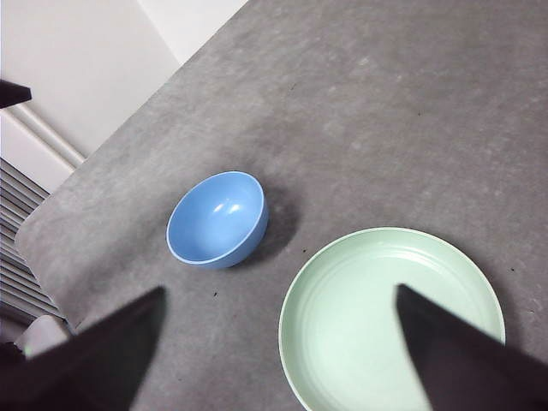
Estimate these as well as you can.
Input: Hey, how wide's the blue bowl, in meters?
Output: 0.131m
Input: From the camera, how far is the green plate, in meters?
Output: 0.375m
